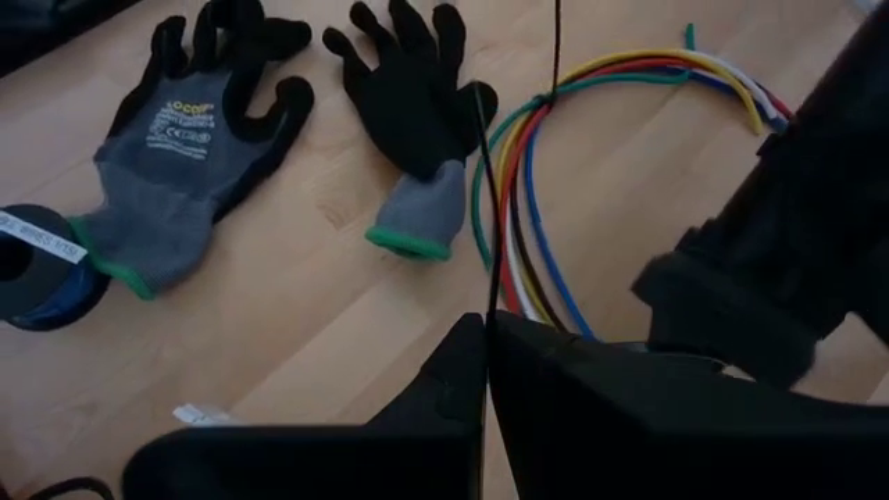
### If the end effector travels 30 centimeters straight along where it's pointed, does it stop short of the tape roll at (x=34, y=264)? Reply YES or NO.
NO

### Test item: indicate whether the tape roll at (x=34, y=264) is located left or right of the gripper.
left

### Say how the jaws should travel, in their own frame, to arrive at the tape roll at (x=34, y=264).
23.9 centimeters to the left, 3.4 centimeters down and 13.1 centimeters forward

